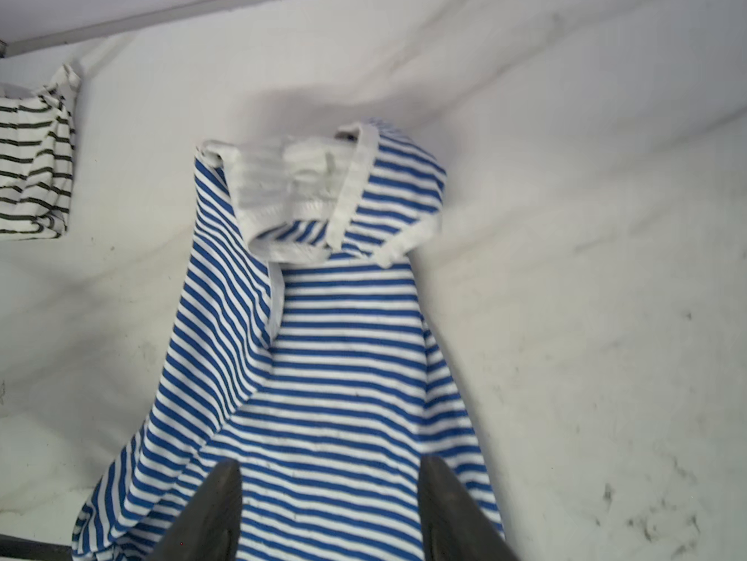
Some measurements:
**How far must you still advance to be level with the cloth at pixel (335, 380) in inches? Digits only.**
5.7

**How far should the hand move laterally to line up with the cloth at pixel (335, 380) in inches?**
right by 0.4

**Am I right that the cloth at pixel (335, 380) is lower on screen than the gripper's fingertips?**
no

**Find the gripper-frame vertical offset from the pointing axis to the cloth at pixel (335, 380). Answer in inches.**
down by 4.1

